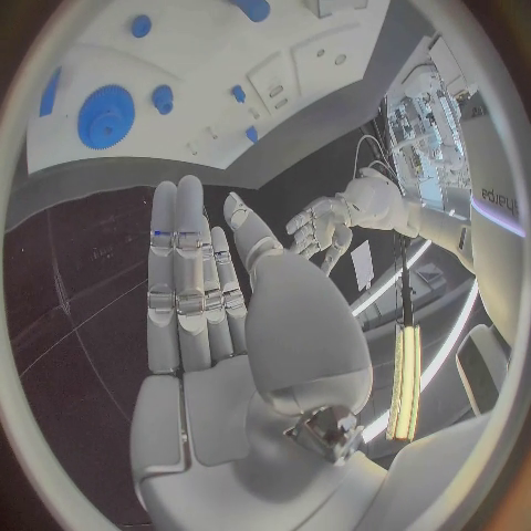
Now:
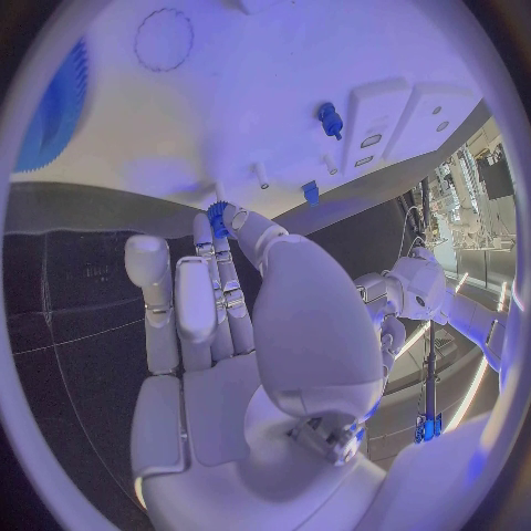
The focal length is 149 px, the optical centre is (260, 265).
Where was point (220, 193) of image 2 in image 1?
[193, 148]
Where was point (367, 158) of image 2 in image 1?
[283, 101]
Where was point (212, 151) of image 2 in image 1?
[184, 126]
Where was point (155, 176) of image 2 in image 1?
[157, 145]
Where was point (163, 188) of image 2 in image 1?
[161, 151]
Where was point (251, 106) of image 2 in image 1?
[198, 103]
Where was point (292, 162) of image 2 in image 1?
[229, 119]
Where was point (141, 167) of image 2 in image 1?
[151, 142]
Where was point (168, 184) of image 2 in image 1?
[164, 148]
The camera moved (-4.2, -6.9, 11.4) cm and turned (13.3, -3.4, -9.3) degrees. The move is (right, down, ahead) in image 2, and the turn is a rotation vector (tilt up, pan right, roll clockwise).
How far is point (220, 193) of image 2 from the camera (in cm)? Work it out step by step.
In image 1: (193, 148)
Lens distortion: too large to triangulate
Estimated depth ≈ 12.6 cm
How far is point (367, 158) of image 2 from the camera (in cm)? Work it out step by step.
In image 1: (283, 101)
Lens distortion: too large to triangulate
Estimated depth ≈ 13.5 cm
